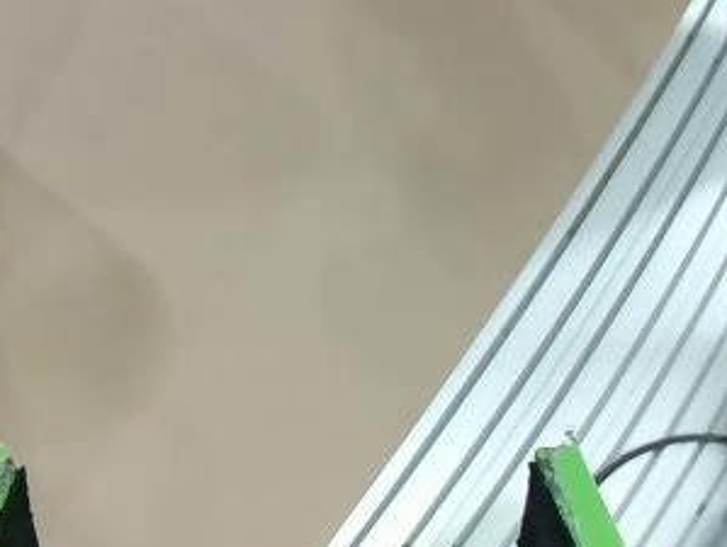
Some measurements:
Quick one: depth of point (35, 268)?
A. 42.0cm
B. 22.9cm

A

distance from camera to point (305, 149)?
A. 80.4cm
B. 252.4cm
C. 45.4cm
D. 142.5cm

C

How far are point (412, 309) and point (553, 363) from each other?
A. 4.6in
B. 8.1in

B

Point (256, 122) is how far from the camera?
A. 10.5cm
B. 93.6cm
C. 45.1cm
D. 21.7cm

C

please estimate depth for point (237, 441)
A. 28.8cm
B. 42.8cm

B

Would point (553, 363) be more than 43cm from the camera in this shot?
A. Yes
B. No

A

